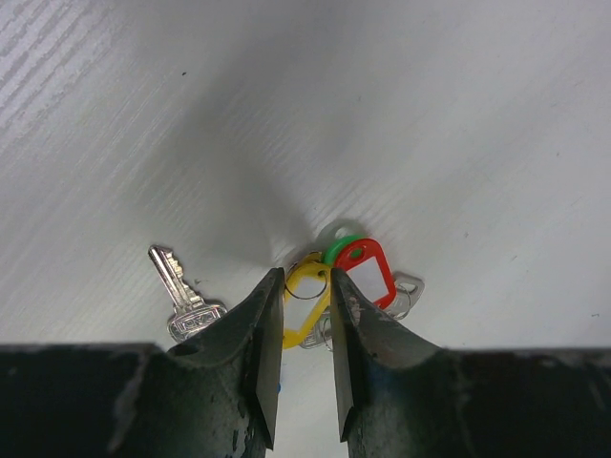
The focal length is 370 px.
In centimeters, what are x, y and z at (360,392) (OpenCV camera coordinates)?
(0.8, 2.8, 6.3)

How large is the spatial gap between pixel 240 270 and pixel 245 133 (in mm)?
55

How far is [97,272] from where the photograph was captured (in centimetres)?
13.1

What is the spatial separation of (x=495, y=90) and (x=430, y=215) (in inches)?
2.27

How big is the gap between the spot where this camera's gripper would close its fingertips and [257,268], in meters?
0.020

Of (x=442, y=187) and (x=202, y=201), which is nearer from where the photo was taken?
(x=202, y=201)

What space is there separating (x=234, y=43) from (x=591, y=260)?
9.70 inches

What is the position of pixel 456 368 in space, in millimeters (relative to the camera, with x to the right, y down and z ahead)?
(13, 12, 32)

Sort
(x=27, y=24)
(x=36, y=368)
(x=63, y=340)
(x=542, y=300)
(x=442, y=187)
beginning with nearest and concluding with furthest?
(x=36, y=368), (x=27, y=24), (x=63, y=340), (x=442, y=187), (x=542, y=300)

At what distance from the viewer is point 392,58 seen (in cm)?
13.0

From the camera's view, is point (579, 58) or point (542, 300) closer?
point (579, 58)

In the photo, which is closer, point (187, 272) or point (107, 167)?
point (107, 167)

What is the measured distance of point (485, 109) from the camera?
0.153 metres

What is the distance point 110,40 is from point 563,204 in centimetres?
21.8

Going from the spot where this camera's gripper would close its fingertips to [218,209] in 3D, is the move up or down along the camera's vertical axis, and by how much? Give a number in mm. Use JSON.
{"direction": "up", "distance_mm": 26}

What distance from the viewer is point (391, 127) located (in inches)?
5.62

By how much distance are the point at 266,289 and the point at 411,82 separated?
0.091m

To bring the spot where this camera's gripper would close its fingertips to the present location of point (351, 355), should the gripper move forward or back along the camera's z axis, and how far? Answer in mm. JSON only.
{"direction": "back", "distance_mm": 75}

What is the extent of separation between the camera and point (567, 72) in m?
0.158

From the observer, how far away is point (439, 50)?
0.134 m

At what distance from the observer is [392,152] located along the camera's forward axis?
0.486 feet

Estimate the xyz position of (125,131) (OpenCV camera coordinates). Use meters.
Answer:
(-0.057, -0.030, 0.113)

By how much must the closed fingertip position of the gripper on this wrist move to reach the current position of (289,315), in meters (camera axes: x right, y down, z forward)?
(-0.007, 0.020, 0.019)

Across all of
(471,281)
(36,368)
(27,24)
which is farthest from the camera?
(471,281)

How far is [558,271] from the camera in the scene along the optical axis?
0.743 feet

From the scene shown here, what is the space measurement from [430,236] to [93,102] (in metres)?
0.144

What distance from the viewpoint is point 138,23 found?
0.333ft
